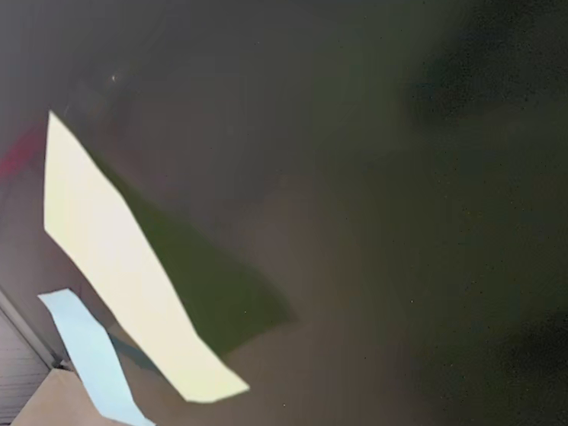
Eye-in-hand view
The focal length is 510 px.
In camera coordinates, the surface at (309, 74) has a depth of 6.5 centimetres.
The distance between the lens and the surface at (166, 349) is 15.9 centimetres.
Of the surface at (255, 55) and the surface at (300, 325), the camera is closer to the surface at (255, 55).
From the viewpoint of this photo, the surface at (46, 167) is 12.9 centimetres away.
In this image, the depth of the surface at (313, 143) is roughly 7.1 centimetres.
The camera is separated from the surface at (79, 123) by 10.5 centimetres.
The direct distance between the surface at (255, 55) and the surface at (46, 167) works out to 8.5 centimetres.
